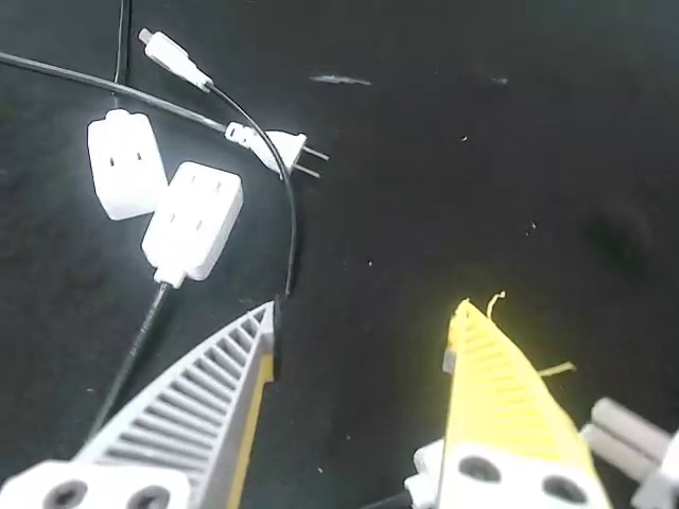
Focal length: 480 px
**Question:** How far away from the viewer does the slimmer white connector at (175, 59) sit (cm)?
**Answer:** around 25.7 centimeters

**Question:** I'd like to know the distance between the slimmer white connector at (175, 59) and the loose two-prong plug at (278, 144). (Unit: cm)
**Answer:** around 7.6 centimeters

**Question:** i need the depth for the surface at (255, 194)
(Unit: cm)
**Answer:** around 23.8 centimeters

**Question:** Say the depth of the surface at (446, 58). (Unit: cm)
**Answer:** around 30.1 centimeters

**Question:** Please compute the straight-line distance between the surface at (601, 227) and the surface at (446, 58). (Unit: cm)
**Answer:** around 13.6 centimeters

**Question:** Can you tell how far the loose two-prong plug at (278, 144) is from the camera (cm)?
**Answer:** around 24.0 centimeters

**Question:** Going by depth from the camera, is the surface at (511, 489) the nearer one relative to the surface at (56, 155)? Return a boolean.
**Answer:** true

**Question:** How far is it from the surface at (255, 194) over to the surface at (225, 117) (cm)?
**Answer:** around 5.2 centimeters

